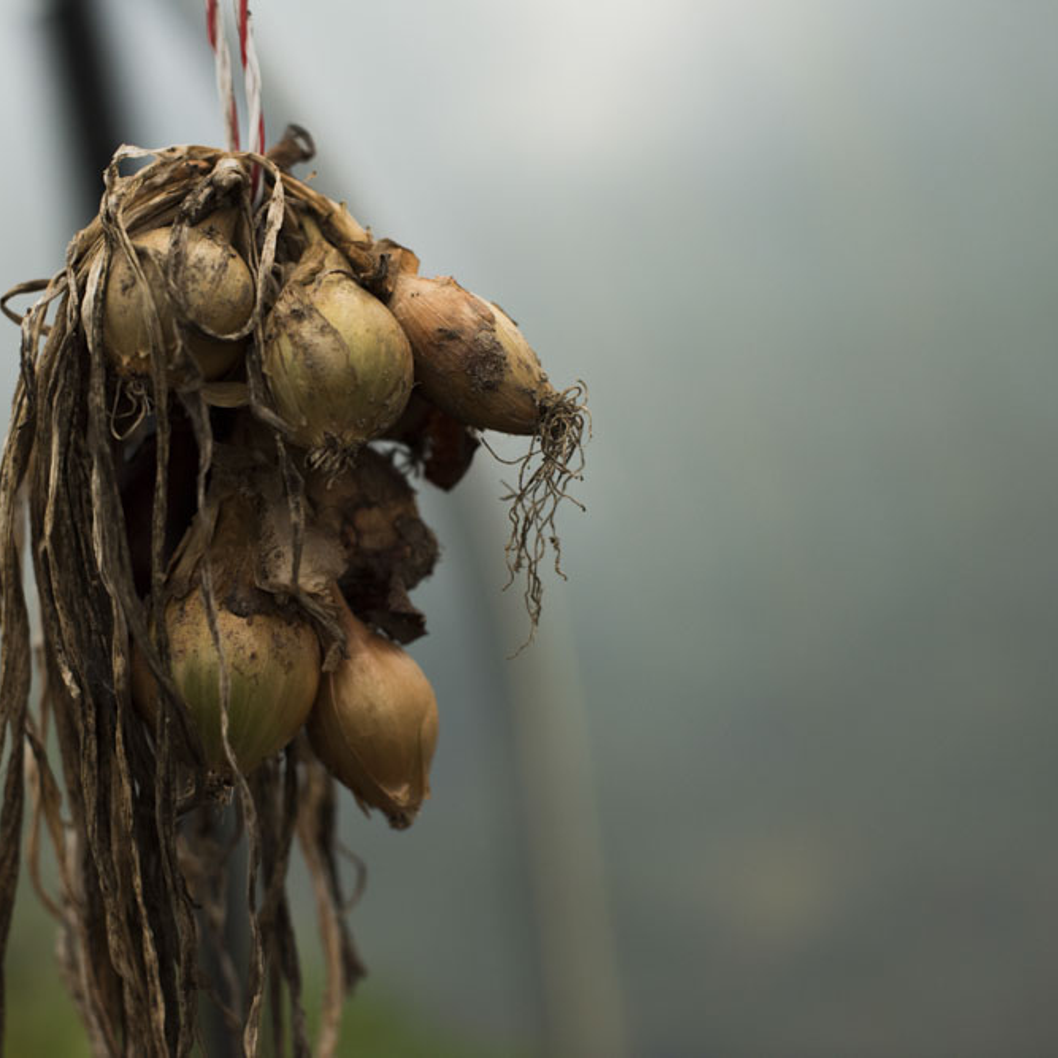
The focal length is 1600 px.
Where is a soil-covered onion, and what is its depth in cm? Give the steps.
Position in the image: (235, 647)
Opposite edges: (222, 502), (248, 771)
Span in the image = √((248 − 222)² + (771 − 502)²) = 270 px
True span ≈ 9.2 cm
Distance from the camera = focal length × true span ÷ span in the image = 1600 × 9.2 ÷ 270 = 54.5 cm
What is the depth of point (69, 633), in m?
0.555
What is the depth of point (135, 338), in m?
0.531
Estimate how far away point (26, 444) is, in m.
0.572
